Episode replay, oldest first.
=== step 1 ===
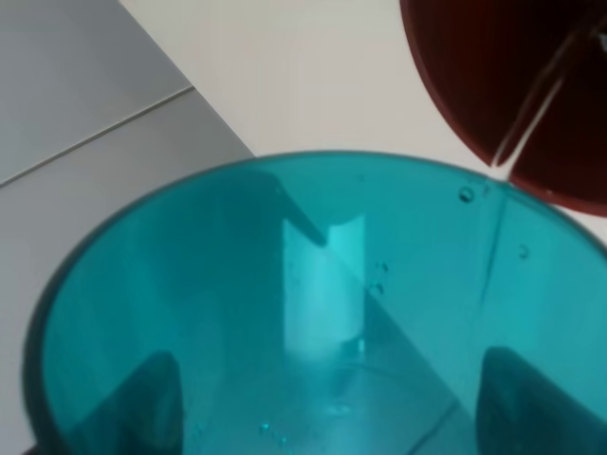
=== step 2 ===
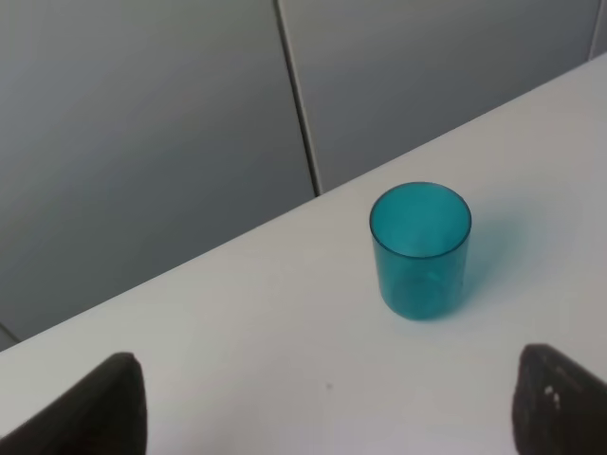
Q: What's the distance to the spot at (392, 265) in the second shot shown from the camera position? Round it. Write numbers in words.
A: sixteen inches
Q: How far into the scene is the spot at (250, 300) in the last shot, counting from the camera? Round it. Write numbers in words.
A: nineteen inches
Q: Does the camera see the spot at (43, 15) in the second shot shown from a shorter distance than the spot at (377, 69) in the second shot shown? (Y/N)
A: Y
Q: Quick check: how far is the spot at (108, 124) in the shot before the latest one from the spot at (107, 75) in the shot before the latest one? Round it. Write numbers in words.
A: two inches
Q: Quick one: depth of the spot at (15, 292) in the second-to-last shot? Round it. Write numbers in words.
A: nineteen inches
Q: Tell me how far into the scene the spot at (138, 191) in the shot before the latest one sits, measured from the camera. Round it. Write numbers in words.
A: twenty-one inches
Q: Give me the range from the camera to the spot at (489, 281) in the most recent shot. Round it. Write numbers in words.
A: eighteen inches
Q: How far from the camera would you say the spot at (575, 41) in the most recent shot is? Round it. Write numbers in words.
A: twenty-nine inches
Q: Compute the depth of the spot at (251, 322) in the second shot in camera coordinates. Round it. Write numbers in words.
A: nineteen inches
